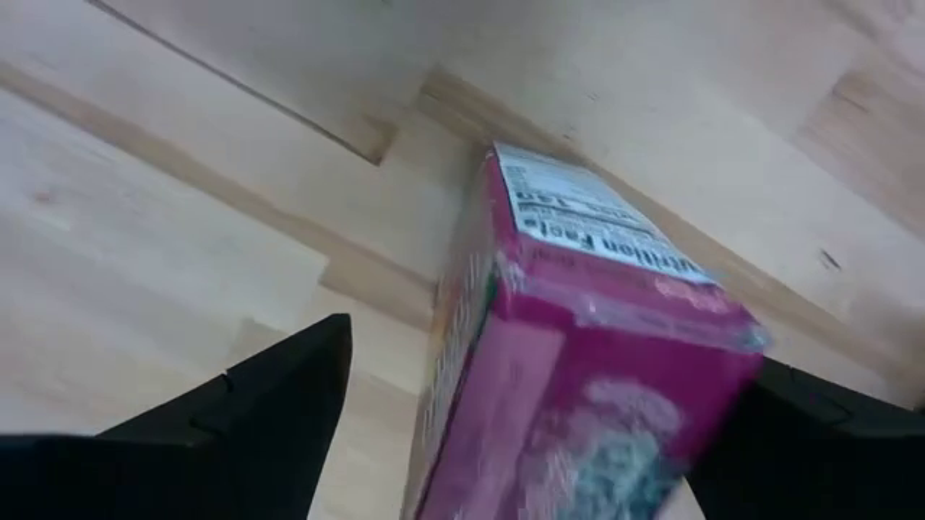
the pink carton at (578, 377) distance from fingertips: 43 mm
